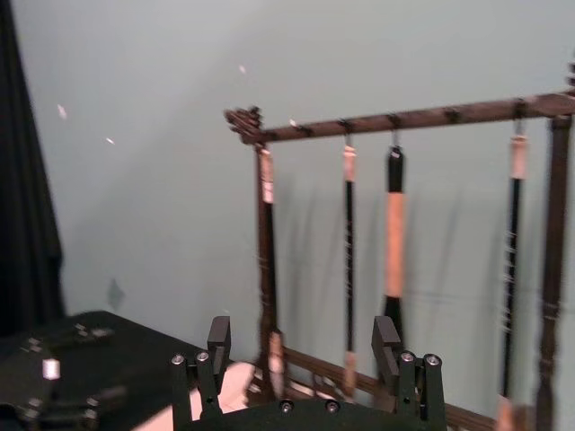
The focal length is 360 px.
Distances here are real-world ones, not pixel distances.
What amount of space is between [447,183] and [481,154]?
4.1 cm

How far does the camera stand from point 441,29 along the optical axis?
353 mm

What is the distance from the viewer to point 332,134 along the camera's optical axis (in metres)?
0.313

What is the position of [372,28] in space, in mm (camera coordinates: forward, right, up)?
(394, 97, 210)

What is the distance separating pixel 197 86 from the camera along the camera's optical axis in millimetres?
575

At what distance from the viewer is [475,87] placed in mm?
341

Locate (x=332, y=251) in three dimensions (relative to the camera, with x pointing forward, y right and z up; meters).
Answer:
(0.462, 0.062, -0.047)

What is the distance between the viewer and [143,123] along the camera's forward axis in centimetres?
68.1

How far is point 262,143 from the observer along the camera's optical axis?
369 mm

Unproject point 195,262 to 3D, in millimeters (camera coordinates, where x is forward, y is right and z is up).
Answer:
(640, -163, -85)

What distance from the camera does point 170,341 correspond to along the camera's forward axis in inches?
25.61

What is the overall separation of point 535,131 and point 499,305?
0.558ft

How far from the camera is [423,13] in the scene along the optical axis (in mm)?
361

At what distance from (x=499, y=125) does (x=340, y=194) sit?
18.4 cm

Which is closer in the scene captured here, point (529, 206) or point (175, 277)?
point (529, 206)

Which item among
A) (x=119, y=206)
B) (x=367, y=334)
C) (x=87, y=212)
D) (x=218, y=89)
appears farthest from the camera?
(x=87, y=212)

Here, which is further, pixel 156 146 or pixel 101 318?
pixel 101 318

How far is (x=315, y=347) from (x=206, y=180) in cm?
31.6

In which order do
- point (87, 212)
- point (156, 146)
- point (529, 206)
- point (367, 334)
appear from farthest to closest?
point (87, 212) > point (156, 146) > point (367, 334) > point (529, 206)

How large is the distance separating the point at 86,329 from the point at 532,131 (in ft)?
2.663

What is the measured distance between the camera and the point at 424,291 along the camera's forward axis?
39.5 cm

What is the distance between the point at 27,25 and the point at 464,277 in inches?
47.63

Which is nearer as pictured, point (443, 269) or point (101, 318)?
point (443, 269)
